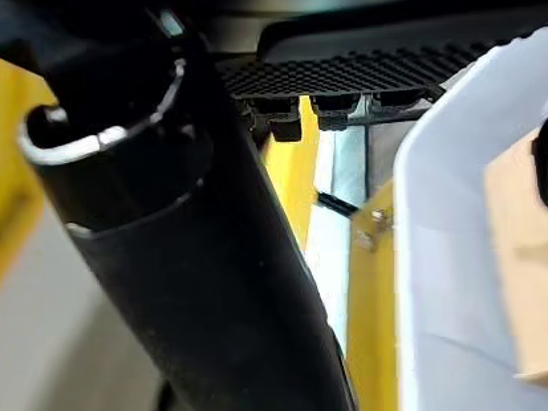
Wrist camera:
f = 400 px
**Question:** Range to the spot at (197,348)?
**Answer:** Approx. 7.5 centimeters.

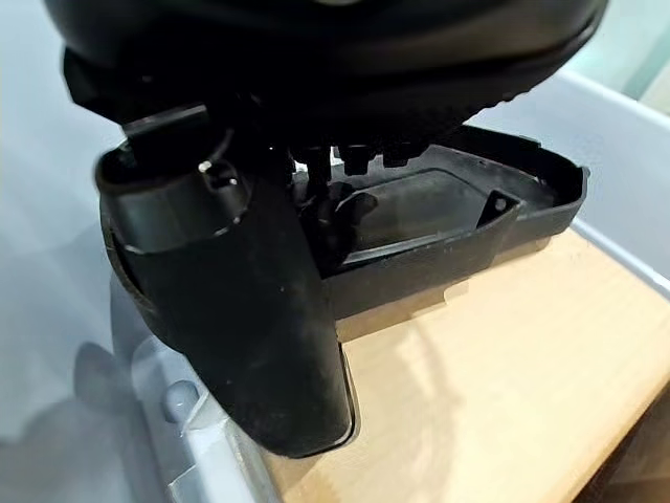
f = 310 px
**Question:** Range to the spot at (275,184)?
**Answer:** Approx. 6.1 centimeters.

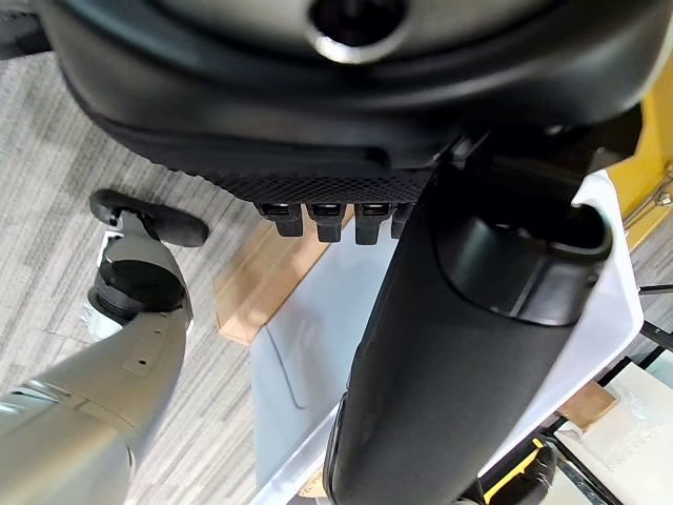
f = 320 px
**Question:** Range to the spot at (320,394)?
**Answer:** Approx. 37.4 centimeters.

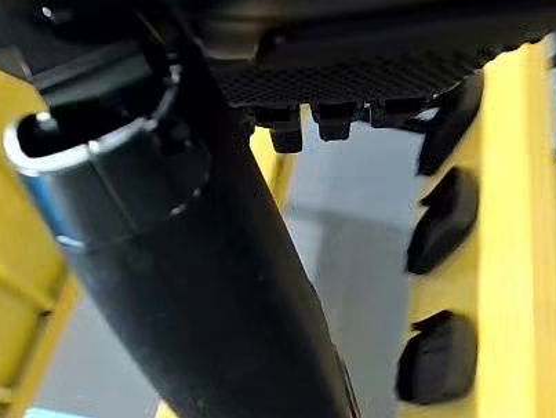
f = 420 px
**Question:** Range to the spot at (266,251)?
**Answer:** Approx. 6.9 centimeters.

